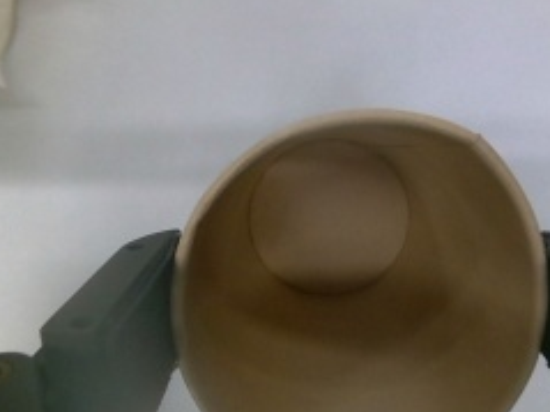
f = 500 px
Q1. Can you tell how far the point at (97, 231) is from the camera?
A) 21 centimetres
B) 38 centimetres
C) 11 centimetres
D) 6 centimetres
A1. A

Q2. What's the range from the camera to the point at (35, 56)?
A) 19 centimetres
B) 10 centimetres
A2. A

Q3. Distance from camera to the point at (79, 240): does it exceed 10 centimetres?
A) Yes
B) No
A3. A

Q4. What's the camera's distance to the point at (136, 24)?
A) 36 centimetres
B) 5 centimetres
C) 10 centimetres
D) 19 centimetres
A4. D

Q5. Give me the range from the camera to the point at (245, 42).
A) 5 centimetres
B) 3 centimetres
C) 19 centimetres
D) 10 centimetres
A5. C

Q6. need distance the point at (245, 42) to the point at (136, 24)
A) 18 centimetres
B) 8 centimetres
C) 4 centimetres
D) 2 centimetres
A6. C

